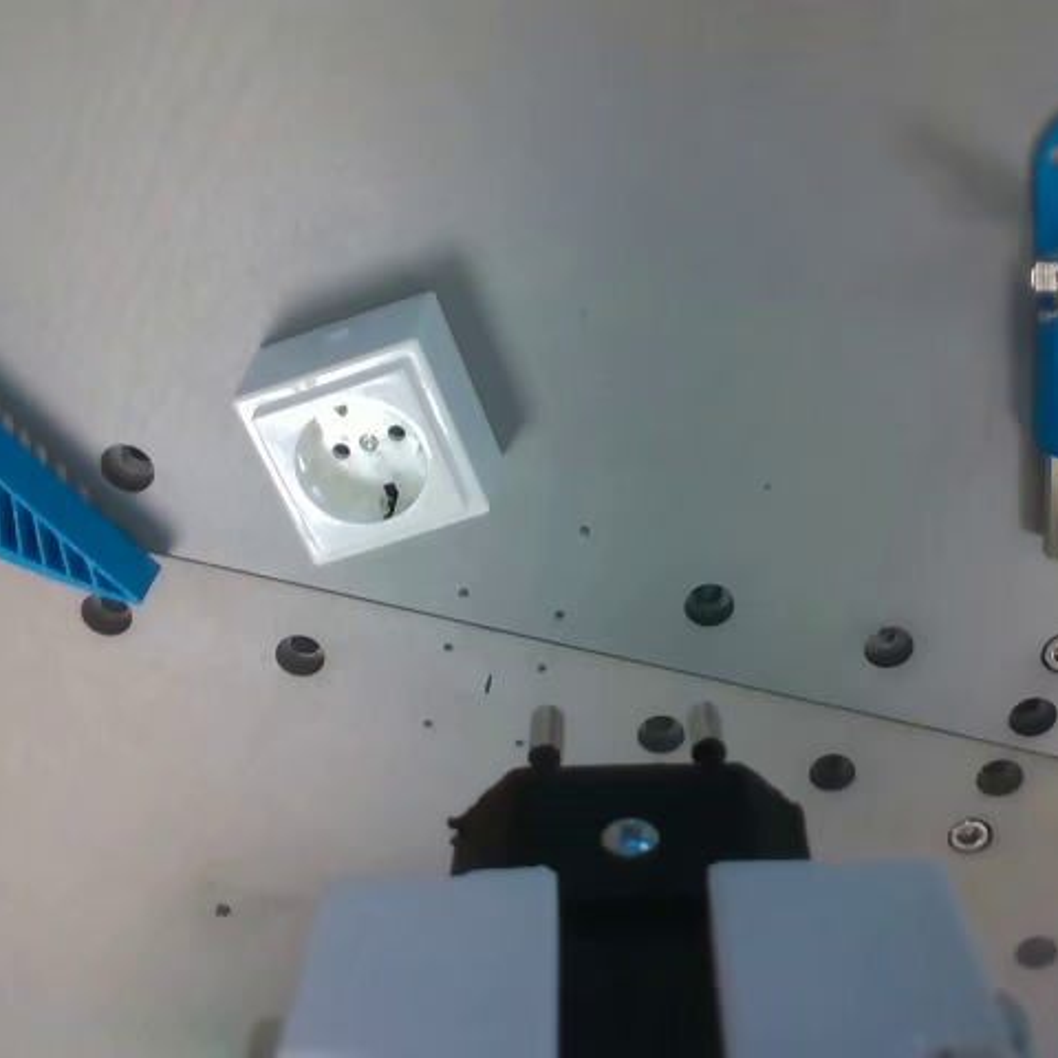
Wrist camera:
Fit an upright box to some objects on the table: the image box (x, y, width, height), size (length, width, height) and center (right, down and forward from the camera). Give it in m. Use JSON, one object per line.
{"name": "white power socket", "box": [234, 293, 266, 271], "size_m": [0.063, 0.062, 0.051], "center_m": [-0.047, -0.035, 0.432]}

